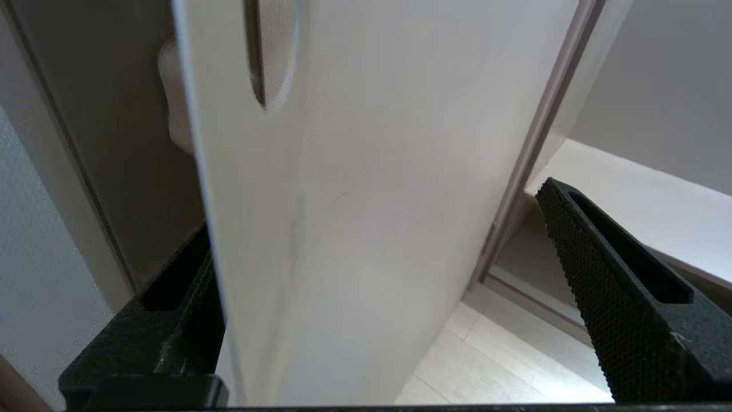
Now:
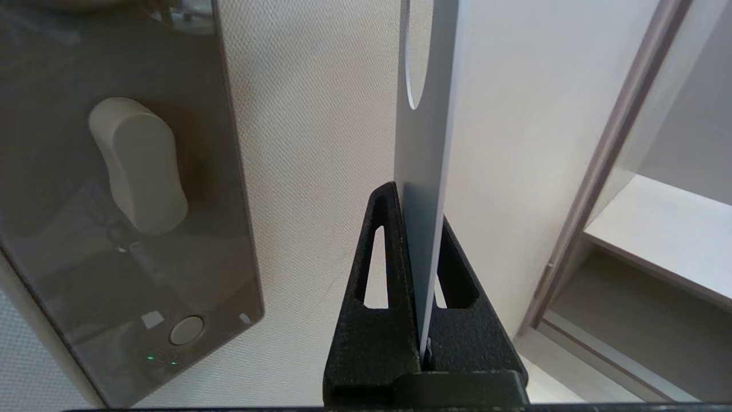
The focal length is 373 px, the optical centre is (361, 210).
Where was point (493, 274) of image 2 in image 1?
[450, 230]
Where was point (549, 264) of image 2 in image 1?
[494, 223]
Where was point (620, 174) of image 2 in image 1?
[554, 137]
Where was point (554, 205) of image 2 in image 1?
[500, 166]
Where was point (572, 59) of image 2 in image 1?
[519, 26]
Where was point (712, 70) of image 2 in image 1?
[628, 43]
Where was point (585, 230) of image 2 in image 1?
[525, 189]
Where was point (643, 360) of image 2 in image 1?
[572, 302]
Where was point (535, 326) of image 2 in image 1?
[482, 281]
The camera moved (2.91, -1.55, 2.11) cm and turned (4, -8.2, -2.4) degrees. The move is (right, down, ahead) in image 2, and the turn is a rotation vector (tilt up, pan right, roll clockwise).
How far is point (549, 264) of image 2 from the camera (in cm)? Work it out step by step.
Match in image 1: (494, 223)
Lens distortion: small
With the camera's turn undone = (494, 223) rotated by (-4, 8.2, 2.4) degrees = (558, 258)
Disparity in x = 558 - 549 = 9 px, too small to triangulate
Depth by eye: about 94.0 cm
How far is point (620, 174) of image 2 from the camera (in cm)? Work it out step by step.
Match in image 1: (554, 137)
Lens distortion: small
With the camera's turn undone = (554, 137) rotated by (-4, 8.2, 2.4) degrees = (628, 168)
Disparity in x = 628 - 620 = 8 px, too small to triangulate
Depth by eye: about 91.6 cm
